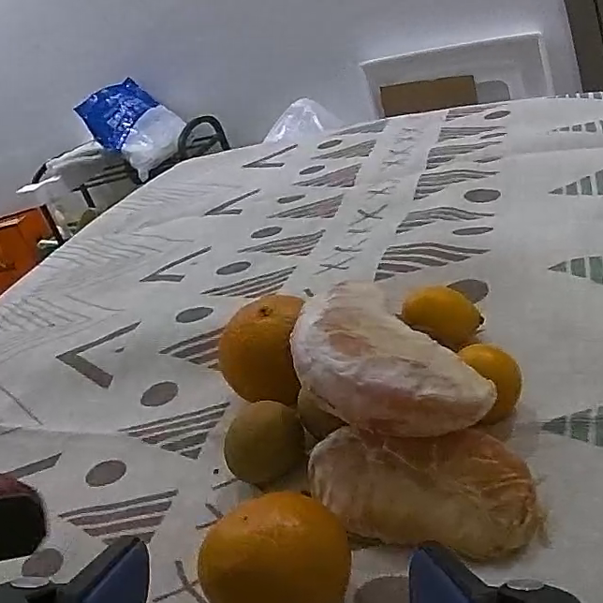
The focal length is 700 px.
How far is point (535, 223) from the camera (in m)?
0.30
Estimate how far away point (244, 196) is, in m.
0.47
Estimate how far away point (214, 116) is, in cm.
191.6
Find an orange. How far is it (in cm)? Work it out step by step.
Position in the image: (274, 562)
Edge pixels: (208, 599), (345, 531)
Apparent size = sqrt((345 - 208)**2 + (599 - 531)**2) = 153 px
Real size ~ 3.9 cm
Depth = focal length * real size / apparent size = 700 * 3.9 / 153 = 17.8 cm
